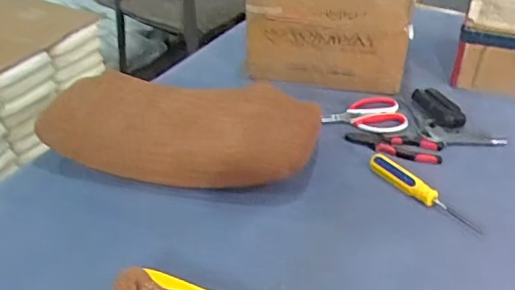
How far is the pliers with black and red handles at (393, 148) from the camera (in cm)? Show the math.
Edge pixels: (348, 132), (440, 163)
True size across the view ≈ 15.7 cm
Size in the image = √((440 − 348)² + (163 − 132)²) = 97 px
Focal length ≈ 540 px
Depth = focal length × true size / size in the image = 540 × 15.7 / 97 = 87.4 cm
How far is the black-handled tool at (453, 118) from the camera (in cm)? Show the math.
Edge pixels: (416, 88), (497, 146)
True size across the view ≈ 17.1 cm
Size in the image = √((497 − 416)² + (146 − 88)²) = 100 px
Depth = focal length × true size / size in the image = 540 × 17.1 / 100 = 92.3 cm
